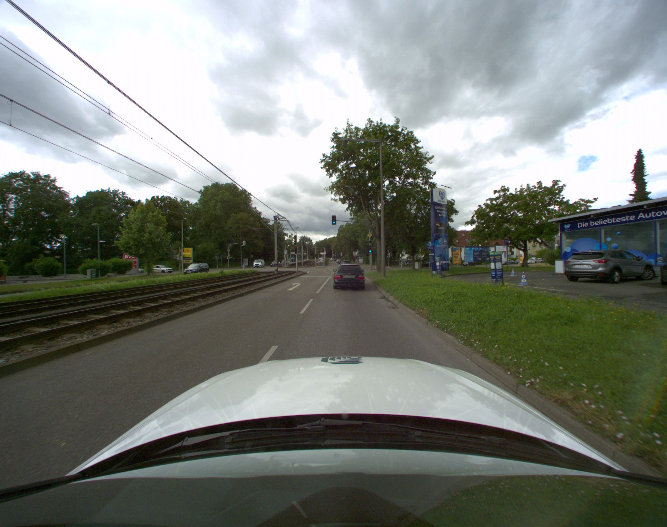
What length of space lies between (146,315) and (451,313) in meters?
7.87

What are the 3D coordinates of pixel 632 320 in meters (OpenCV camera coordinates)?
(5.07, 0.99, 4.30)

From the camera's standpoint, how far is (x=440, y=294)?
770cm

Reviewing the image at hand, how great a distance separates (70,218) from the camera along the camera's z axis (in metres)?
48.2

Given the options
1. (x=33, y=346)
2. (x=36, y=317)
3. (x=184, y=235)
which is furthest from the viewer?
(x=184, y=235)

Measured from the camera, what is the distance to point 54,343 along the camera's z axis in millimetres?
4394

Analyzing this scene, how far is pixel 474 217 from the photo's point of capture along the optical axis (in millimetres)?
33896

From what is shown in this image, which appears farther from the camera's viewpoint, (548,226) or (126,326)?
(548,226)

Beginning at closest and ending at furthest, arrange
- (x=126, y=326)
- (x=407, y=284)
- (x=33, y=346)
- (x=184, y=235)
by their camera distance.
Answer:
1. (x=33, y=346)
2. (x=126, y=326)
3. (x=407, y=284)
4. (x=184, y=235)

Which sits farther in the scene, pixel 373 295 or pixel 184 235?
pixel 184 235

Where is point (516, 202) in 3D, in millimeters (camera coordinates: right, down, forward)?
(20884, -6864, 29174)

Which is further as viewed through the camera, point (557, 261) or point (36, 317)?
point (557, 261)

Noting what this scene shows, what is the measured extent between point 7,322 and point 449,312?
10.4 metres

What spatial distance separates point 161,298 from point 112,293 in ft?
13.0

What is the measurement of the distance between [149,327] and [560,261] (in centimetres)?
2349

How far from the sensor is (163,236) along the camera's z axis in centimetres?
3119

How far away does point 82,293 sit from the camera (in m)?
11.2

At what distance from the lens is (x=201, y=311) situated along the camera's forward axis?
7769 mm

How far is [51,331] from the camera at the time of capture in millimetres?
4753

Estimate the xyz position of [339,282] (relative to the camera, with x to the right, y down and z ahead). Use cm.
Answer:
(5, 104, 1303)

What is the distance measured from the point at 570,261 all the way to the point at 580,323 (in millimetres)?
11986

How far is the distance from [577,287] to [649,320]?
8162 mm

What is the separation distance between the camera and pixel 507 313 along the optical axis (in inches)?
200
